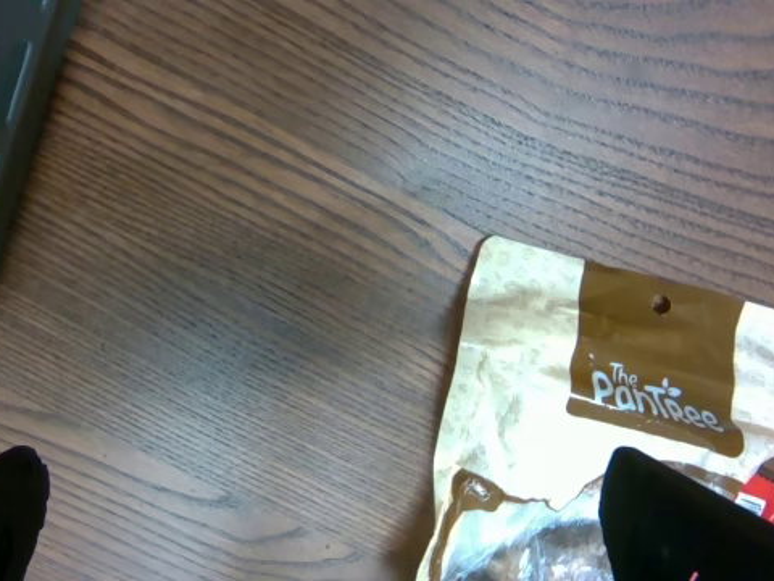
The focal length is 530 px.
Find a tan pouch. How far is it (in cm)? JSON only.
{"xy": [615, 357], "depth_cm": 20.6}
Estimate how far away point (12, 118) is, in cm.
16.8
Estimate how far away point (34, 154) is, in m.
0.215
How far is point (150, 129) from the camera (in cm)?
21.1
